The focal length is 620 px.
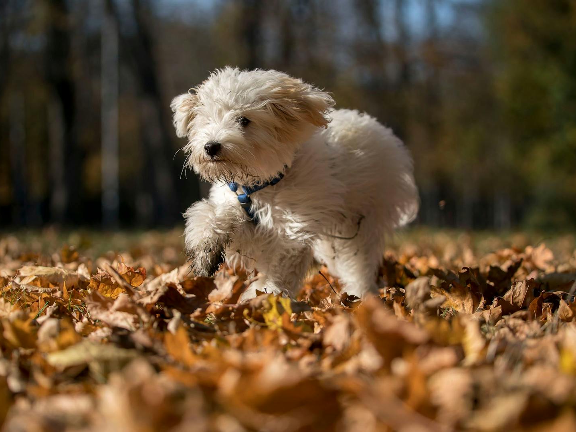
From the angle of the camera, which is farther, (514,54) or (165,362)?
(514,54)

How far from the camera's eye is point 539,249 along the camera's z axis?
15.9 ft

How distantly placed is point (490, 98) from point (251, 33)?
71.4 ft

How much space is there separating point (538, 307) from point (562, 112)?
637 inches

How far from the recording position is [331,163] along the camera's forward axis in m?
4.06

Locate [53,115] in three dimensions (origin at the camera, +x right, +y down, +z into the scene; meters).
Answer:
(-12.31, -5.29, 32.10)

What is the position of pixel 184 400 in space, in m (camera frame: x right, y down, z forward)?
(-0.27, 0.49, 1.62)

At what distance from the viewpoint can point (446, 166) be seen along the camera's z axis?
43268 millimetres

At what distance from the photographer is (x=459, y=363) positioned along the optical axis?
6.61ft

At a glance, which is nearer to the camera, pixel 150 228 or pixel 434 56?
pixel 150 228

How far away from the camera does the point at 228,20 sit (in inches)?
823

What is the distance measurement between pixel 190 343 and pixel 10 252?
4.62 metres

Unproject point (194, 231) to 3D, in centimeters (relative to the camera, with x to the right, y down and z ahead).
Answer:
(-56, 9, 366)

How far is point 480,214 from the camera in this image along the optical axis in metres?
60.9

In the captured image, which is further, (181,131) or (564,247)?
(564,247)

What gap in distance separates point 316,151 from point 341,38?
22293mm

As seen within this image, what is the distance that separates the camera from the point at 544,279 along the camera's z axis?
153 inches

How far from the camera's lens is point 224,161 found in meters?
3.65

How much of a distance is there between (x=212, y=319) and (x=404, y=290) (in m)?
1.29

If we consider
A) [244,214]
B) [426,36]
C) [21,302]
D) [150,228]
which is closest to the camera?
[21,302]

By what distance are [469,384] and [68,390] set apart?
1154mm

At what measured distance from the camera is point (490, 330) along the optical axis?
8.48ft

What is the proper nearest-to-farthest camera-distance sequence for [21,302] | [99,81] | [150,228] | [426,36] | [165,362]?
[165,362], [21,302], [150,228], [426,36], [99,81]
